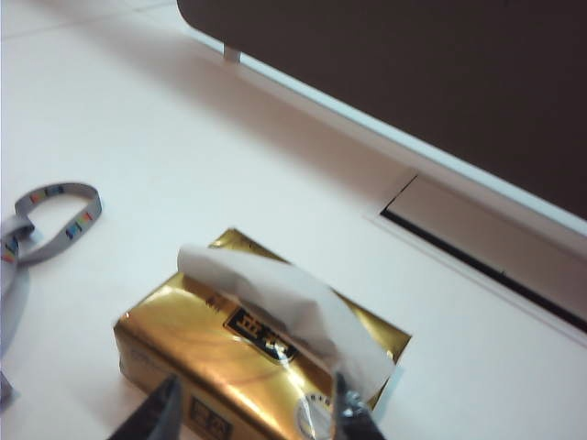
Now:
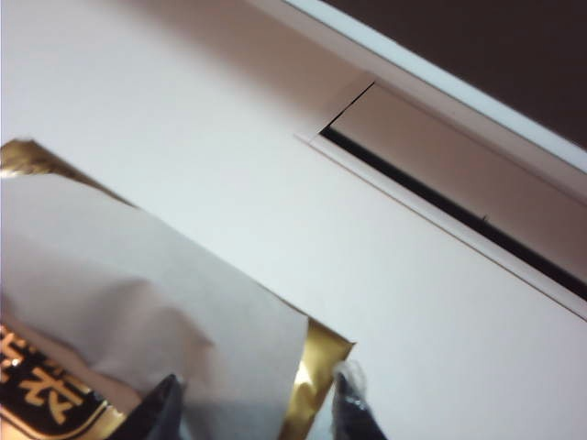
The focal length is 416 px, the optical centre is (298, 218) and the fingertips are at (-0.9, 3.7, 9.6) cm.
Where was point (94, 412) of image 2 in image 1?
[293, 352]
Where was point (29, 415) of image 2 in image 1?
[269, 352]
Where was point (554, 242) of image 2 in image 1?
[557, 289]
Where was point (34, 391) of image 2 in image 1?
[269, 342]
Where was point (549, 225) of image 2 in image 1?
[554, 277]
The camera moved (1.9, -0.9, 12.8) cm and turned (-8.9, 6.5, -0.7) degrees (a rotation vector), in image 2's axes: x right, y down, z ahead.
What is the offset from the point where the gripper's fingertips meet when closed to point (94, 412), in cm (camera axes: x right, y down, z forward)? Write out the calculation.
Same point in image 1: (293, 352)
Lens distortion: small
With the camera's turn undone = (293, 352) rotated by (8.9, -6.5, 0.7) degrees = (245, 284)
Parallax in x = 245 - 94 = 151 px
Pixels from centre = 245 - 298 = -53 px
Depth = (focal length * move right - pixels from centre * move ahead) / parallax = (416 * 1.9 - (-53) * 12.8) / 151 = (790.4 - (-678.4)) / 151 = 1468.8 / 151 = 9.7 cm
Right of the camera = (x - centre x) * depth / focal length = (94 - 298) * 9.7 / 416 = -4.8 cm
Down from the camera = (y - centre y) * depth / focal length = (412 - 218) * 9.7 / 416 = 4.5 cm
From the fingertips = (right, down, depth) - fingertips = (-4.8, 4.5, 9.7) - (-0.9, 3.7, 9.6) = (-3.9, 0.8, 0.1) cm
Is that point where the fingertips would close? maybe
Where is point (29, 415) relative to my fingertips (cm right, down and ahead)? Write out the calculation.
Same point in image 1: (269, 352)
Lens distortion: small
With the camera's turn undone = (269, 352) rotated by (8.9, -6.5, 0.7) degrees = (222, 284)
Parallax in x = 222 - 29 = 193 px
Pixels from centre = 222 - 298 = -76 px
Depth = (focal length * move right - pixels from centre * move ahead) / parallax = (416 * 1.9 - (-76) * 12.8) / 193 = (790.4 - (-972.8)) / 193 = 1763.2 / 193 = 9.1 cm
Right of the camera = (x - centre x) * depth / focal length = (29 - 298) * 9.1 / 416 = -5.9 cm
Down from the camera = (y - centre y) * depth / focal length = (415 - 218) * 9.1 / 416 = 4.3 cm
From the fingertips = (right, down, depth) - fingertips = (-5.9, 4.3, 9.1) - (-0.9, 3.7, 9.6) = (-5.0, 0.6, -0.5) cm
Is that point where the fingertips would close? maybe
